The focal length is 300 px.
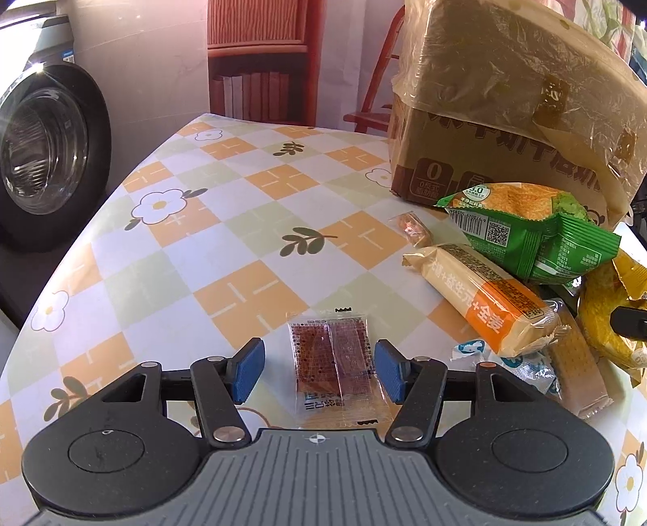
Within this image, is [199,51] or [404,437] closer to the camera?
[404,437]

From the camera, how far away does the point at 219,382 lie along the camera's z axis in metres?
0.082

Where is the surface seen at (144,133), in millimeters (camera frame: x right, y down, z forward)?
(-561, -451, 784)

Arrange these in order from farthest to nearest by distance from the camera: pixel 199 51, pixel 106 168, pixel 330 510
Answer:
pixel 106 168 → pixel 199 51 → pixel 330 510

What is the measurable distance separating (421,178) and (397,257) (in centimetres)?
8.9

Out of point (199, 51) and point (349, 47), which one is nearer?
point (349, 47)

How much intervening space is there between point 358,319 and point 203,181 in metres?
0.209

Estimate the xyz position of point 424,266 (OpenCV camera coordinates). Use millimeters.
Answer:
(76, -5, 207)

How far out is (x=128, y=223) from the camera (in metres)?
0.232

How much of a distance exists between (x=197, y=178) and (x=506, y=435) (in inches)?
12.53

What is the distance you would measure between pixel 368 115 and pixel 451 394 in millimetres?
617

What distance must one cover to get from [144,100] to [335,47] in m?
0.627

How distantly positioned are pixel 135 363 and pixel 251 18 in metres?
0.548

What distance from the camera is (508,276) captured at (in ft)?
0.533

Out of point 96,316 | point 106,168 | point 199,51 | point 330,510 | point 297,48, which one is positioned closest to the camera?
point 330,510

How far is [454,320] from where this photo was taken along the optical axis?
193 mm

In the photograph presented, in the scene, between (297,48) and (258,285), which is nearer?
(258,285)

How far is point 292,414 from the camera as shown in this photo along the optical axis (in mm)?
144

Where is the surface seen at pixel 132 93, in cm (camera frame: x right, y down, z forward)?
(-56.9, -55.0, 67.4)

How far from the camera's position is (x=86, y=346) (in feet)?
0.490

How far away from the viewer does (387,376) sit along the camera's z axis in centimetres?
11.6

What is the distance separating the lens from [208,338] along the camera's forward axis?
168 millimetres

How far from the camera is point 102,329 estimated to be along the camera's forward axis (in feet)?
0.526
